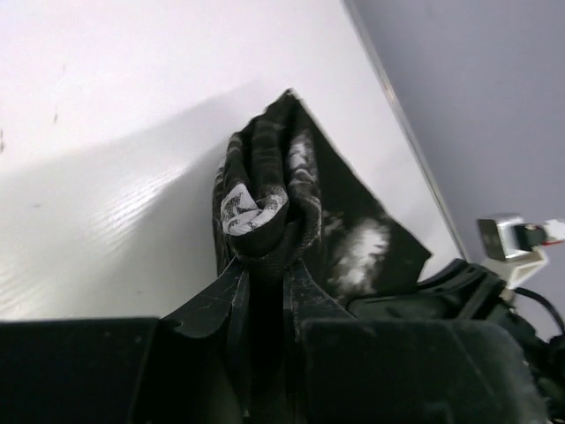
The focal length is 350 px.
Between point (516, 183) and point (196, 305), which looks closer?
point (196, 305)

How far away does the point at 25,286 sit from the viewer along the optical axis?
25.7 cm

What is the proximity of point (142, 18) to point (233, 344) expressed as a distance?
1.174ft

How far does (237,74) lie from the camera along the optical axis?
37.3cm

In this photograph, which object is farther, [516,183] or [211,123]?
[516,183]

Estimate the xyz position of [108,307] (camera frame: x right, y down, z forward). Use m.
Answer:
(-0.146, 0.075, 0.283)

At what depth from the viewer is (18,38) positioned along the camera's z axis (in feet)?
0.89

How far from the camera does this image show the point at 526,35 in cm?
40.7

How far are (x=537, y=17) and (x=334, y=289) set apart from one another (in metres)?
0.39

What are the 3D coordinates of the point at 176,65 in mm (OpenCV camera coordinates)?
(-107, -149, 338)

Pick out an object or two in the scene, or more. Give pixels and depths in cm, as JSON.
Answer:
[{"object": "bunched cloth", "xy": [265, 208], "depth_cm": 12.6}]

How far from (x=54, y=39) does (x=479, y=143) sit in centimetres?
52.8

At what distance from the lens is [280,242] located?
12.6 cm

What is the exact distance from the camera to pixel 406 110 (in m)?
0.56

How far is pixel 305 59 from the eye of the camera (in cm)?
43.1

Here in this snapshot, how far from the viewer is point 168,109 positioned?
0.33 meters

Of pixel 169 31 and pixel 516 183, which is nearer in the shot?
pixel 169 31

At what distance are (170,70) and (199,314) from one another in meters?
0.32
